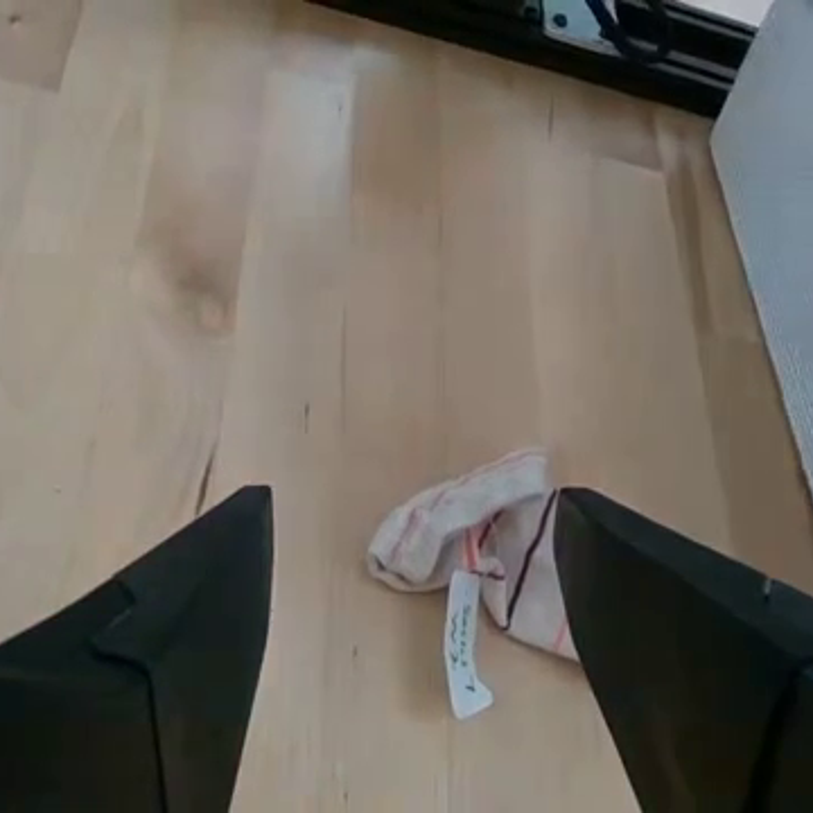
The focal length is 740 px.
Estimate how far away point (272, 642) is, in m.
0.266
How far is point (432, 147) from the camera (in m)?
0.392
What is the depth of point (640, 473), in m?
0.340
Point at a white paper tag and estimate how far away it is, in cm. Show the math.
Location: (473, 696)
Endpoints: (458, 572), (471, 713)
Span in the image = √((471 − 458)² + (713 − 572)²) = 142 px
True span ≈ 5.3 cm
Distance from the camera = focal length × true span ÷ span in the image = 740 × 5.3 ÷ 142 = 27.6 cm
